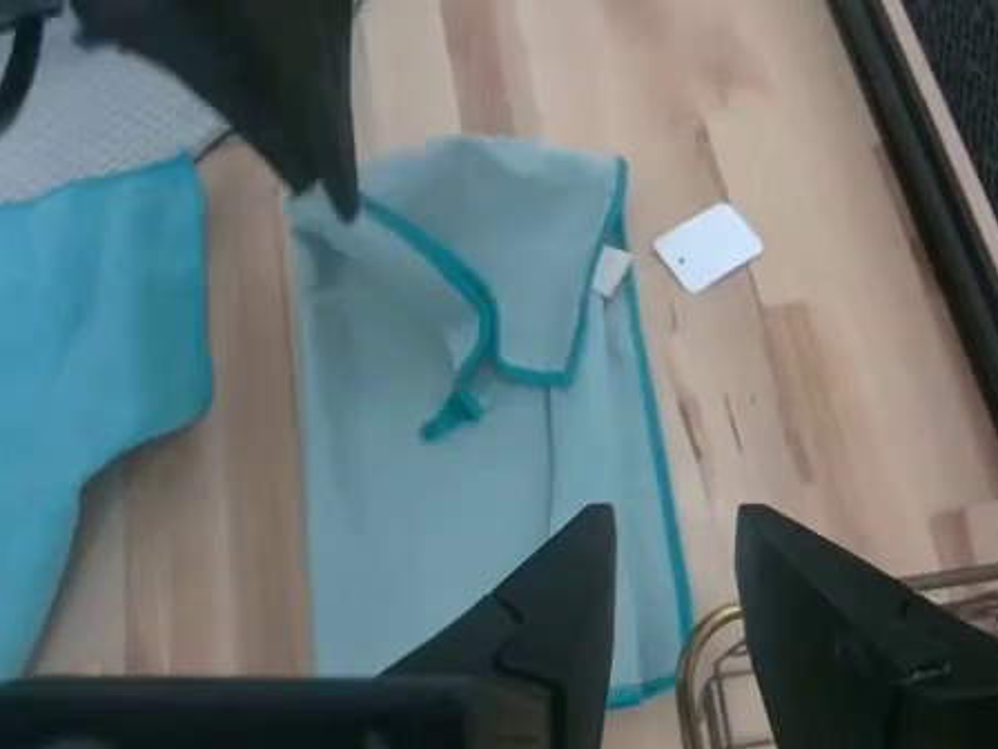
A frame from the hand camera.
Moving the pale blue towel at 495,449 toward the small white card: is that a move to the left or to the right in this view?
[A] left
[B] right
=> [B]
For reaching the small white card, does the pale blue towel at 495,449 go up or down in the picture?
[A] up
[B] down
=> [A]
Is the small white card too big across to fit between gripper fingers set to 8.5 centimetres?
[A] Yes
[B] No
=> [B]
